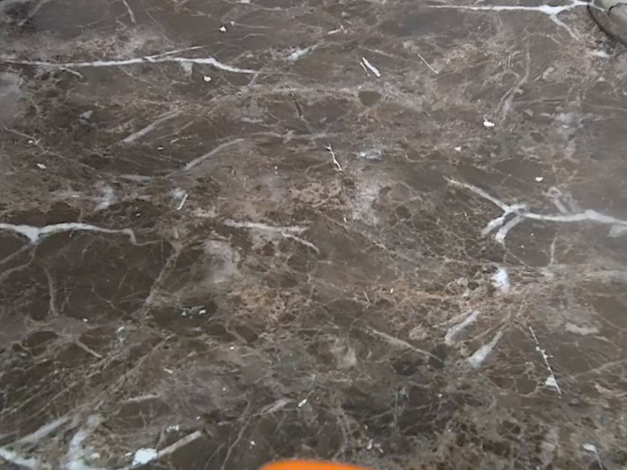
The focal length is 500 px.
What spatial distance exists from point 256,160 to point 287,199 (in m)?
0.04

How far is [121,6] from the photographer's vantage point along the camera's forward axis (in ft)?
1.63

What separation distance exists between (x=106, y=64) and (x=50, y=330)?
0.741 ft

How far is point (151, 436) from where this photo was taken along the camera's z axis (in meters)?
0.23

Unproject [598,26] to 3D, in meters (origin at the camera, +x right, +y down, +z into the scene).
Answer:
(0.225, -0.153, 0.383)

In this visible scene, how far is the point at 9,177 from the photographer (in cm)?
36.5

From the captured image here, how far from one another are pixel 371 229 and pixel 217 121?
0.14 meters

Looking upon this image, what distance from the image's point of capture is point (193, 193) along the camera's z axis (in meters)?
0.33

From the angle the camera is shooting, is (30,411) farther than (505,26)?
No

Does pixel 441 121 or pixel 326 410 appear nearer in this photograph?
pixel 326 410

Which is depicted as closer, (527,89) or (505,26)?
(527,89)

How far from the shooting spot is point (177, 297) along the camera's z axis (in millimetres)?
279

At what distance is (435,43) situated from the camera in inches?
15.63

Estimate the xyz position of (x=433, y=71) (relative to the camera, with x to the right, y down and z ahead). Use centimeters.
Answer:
(9.0, -10.9, 37.5)

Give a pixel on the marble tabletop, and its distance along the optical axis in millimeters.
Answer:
(400,212), 291 millimeters

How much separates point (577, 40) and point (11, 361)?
1.346 ft

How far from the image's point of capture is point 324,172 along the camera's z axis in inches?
12.77

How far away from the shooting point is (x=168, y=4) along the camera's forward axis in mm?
487
